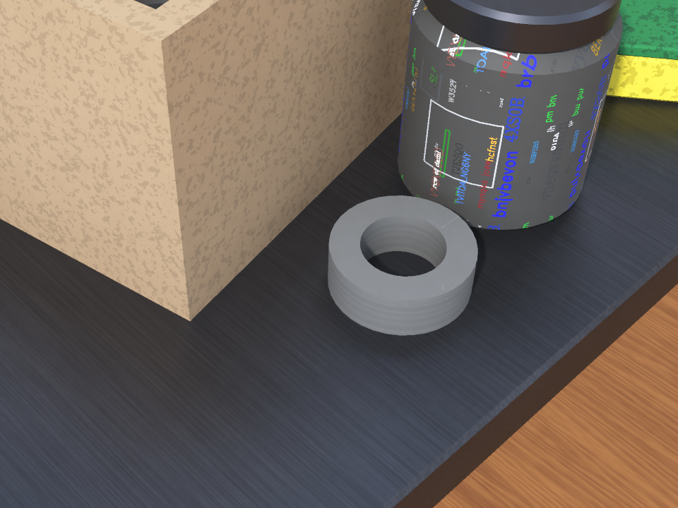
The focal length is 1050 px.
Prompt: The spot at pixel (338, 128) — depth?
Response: 424 millimetres

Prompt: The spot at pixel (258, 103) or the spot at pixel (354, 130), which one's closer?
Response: the spot at pixel (258, 103)

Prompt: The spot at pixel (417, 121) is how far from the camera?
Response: 402 millimetres

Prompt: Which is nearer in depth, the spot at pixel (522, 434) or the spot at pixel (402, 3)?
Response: the spot at pixel (402, 3)

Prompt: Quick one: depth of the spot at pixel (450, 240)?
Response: 390 millimetres

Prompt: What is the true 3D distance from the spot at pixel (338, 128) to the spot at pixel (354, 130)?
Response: 15 millimetres

